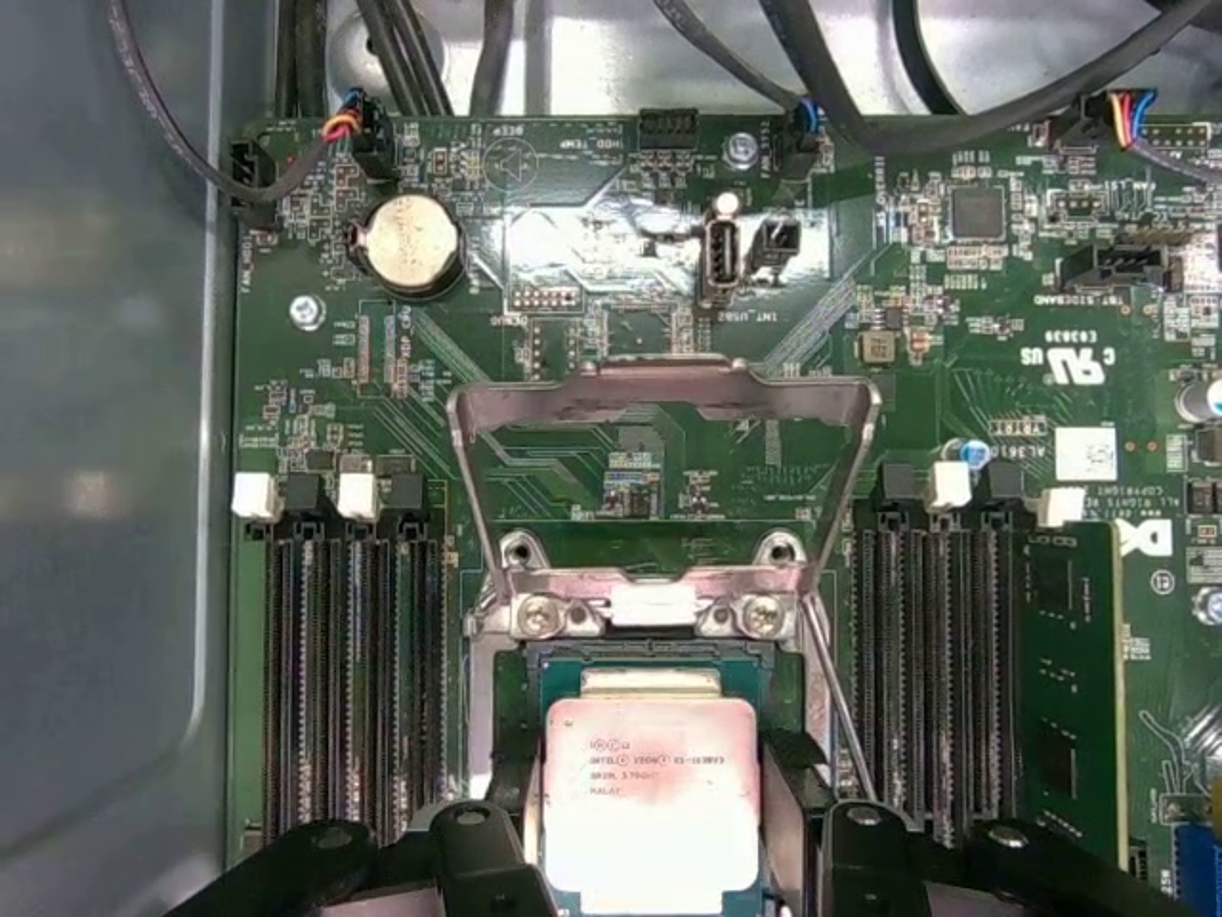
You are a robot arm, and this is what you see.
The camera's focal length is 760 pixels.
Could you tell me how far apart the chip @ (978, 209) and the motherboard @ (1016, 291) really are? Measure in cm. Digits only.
2.0
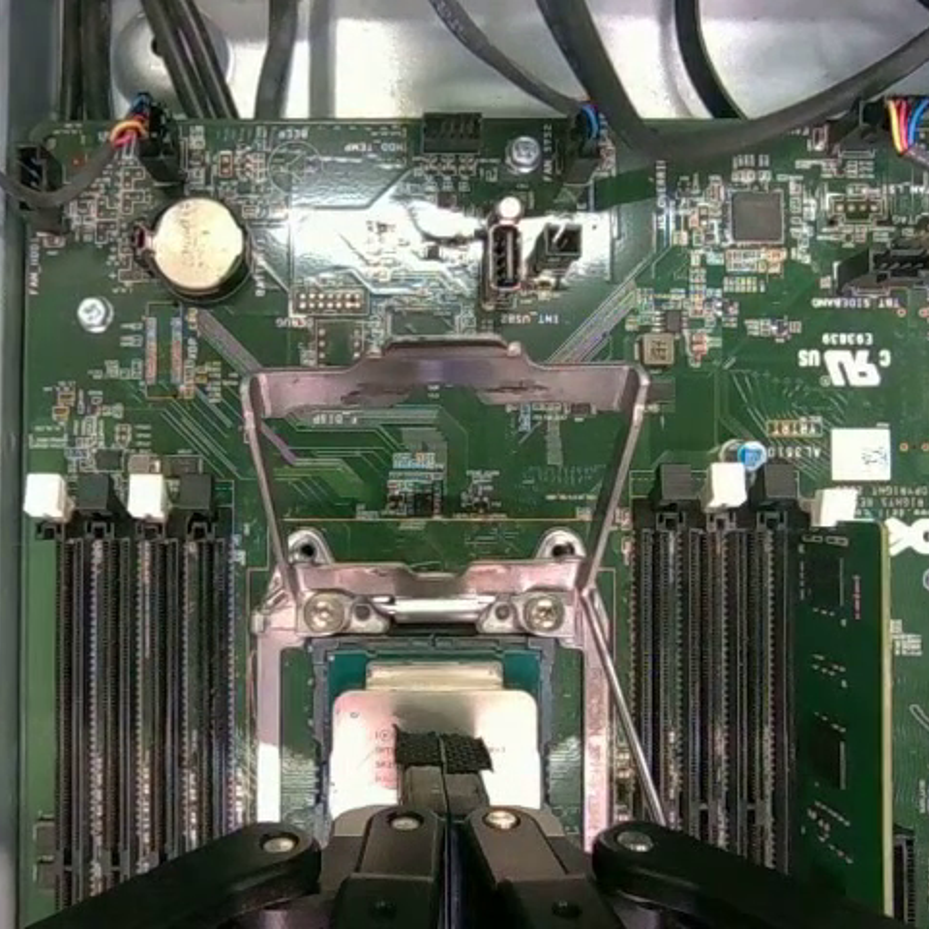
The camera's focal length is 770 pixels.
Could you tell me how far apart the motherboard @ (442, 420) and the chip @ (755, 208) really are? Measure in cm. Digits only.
8.4
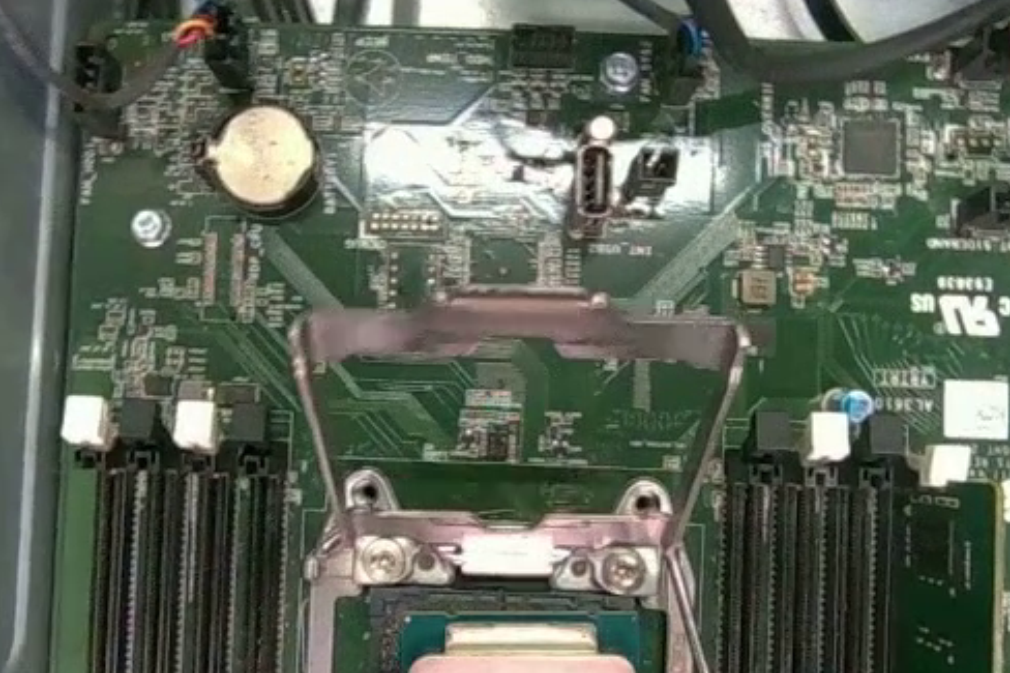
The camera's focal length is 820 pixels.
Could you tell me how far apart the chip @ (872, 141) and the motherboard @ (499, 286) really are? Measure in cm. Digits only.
8.2
